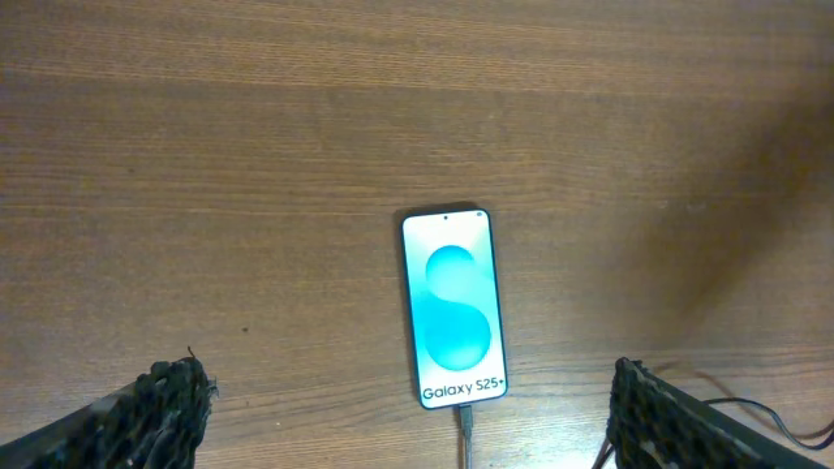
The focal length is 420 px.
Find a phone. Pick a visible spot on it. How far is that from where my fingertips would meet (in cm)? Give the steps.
Where the fingertips would meet: pixel (413, 385), depth ≈ 9.5 cm
Phone: pixel (447, 239), depth ≈ 34.7 cm
Forward = object depth − fingertip depth = 34.7 − 9.5 = 25.2 cm
Right of the fingertips ≈ 2.5 cm
Down from the fingertips ≈ -3.1 cm
Distance = √(forward² + right² + down²) = √(25.2² + 2.5² + (-3.1)²) = 25.5 cm
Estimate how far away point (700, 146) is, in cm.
40.6
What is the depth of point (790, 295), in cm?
42.0
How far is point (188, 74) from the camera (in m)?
0.325
